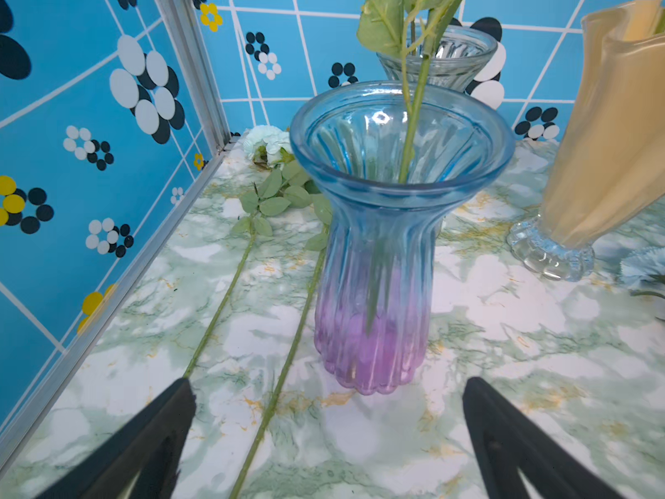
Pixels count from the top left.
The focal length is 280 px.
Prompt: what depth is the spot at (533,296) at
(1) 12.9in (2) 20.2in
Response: 1

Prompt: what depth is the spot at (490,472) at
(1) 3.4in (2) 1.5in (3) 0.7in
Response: 1

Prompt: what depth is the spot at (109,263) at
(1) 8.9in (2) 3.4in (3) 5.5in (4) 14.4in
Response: 4

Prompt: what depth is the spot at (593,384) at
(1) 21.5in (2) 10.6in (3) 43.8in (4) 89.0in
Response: 2

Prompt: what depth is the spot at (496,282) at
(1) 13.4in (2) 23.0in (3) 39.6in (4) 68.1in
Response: 1

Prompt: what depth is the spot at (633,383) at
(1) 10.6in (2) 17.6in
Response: 1

